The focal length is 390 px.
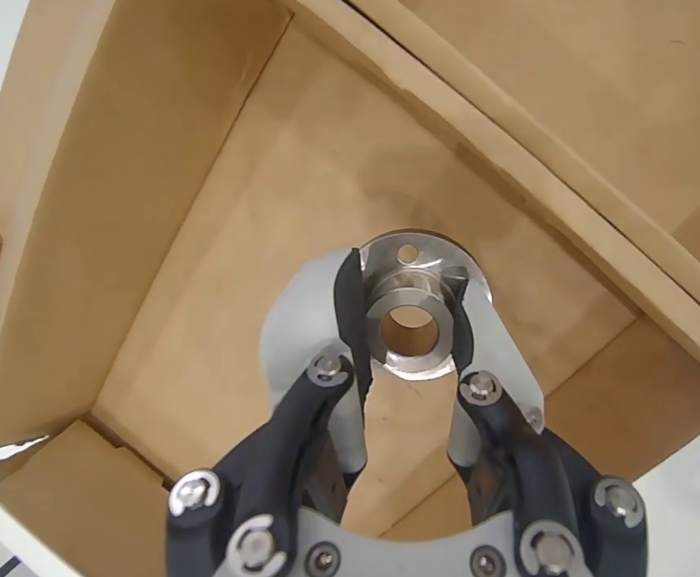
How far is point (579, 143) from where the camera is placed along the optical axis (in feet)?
0.489

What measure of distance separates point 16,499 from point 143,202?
20.1 cm

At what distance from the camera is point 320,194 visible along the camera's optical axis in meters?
0.189

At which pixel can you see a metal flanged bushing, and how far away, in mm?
[409,328], 132 mm

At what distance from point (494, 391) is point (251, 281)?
159 millimetres

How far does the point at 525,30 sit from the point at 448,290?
11.3cm

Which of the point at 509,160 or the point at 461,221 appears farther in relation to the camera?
the point at 461,221

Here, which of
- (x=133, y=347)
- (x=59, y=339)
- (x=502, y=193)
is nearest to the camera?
(x=502, y=193)

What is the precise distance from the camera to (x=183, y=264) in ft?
0.748

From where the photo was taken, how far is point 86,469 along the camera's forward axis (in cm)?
26.4

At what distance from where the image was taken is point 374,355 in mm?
131

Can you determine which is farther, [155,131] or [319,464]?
[155,131]

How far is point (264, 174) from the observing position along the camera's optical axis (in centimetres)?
19.6

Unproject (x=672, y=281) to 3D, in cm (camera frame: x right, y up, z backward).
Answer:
(8.8, 0.2, -9.4)

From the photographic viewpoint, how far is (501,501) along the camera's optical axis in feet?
0.228

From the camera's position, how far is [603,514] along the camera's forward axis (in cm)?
6.3

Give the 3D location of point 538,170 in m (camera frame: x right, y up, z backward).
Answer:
(0.051, 0.032, -0.099)

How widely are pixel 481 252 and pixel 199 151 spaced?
0.462ft
